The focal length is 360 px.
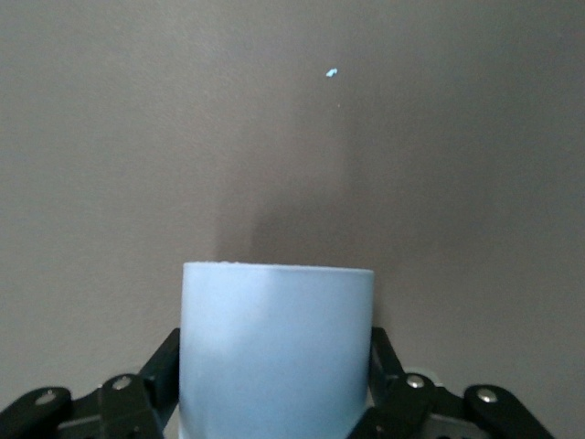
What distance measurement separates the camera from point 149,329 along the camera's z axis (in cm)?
19.9

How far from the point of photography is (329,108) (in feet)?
0.695

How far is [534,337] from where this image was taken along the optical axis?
0.204 meters

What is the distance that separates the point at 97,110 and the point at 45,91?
1.31 inches

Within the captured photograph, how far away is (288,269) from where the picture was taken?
112mm

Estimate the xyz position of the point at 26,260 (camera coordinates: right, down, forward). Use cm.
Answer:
(-15.3, 2.2, 20.0)

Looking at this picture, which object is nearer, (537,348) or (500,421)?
(500,421)

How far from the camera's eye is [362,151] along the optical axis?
21.0 centimetres

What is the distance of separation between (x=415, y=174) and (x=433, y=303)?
0.076 metres

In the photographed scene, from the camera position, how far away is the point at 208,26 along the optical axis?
214mm

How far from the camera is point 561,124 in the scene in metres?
0.215

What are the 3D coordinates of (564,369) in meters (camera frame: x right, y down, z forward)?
(0.156, 0.086, 0.203)

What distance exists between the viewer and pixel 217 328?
0.117 m

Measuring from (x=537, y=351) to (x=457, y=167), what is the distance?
0.382ft

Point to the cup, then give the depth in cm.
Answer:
(275,351), 11.2 cm

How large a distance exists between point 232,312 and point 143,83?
16.3 centimetres

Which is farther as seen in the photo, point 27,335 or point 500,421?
point 27,335
